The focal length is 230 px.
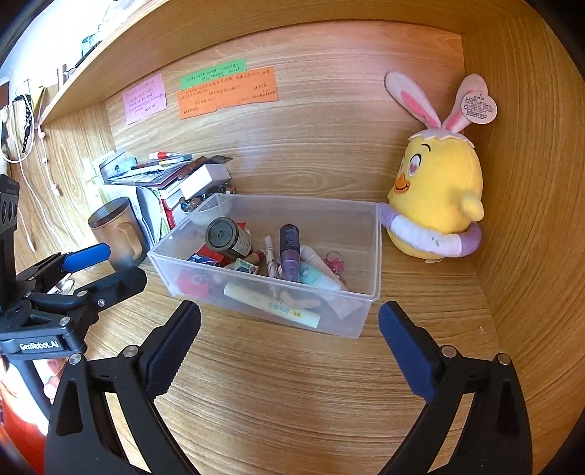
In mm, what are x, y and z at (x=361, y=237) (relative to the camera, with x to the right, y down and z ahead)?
(104, -7, 312)

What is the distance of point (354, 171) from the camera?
0.365 metres

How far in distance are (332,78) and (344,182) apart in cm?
18.3

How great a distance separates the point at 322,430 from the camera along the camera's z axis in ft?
0.453

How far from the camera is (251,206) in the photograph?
0.342 meters

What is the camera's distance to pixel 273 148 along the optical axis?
1.235 ft

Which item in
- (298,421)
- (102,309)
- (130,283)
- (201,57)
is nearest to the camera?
(102,309)

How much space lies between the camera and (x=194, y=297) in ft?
0.893

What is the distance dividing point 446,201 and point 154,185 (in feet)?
1.451

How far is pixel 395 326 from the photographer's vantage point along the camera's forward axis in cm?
8.9

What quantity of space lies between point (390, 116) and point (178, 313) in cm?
37.1

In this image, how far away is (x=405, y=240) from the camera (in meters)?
0.226

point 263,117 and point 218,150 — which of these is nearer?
point 263,117

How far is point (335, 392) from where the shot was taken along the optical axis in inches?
6.54

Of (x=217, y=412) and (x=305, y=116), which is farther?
(x=305, y=116)

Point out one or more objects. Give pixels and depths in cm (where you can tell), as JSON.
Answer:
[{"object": "dark green jar", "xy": [226, 238], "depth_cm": 23.8}, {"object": "purple tube", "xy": [289, 252], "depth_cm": 27.0}, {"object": "pale yellow tube", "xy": [275, 306], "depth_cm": 21.3}, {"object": "clear plastic bin", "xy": [368, 255]}]

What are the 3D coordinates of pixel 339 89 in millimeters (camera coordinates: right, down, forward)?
(80, -238, 287)

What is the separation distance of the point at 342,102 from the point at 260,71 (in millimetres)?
144
